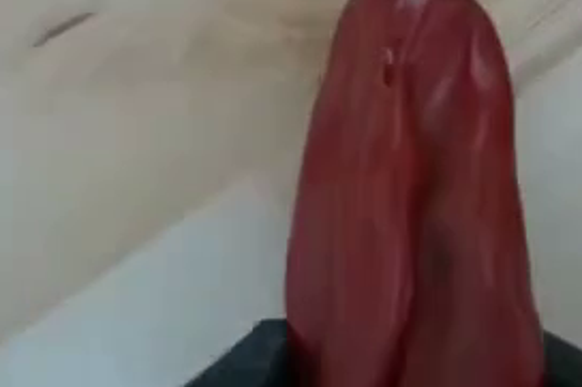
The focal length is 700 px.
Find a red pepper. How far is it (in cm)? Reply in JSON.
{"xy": [414, 323], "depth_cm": 8.4}
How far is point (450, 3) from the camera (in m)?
0.09
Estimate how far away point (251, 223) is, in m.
0.12
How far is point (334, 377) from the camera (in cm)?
8.7
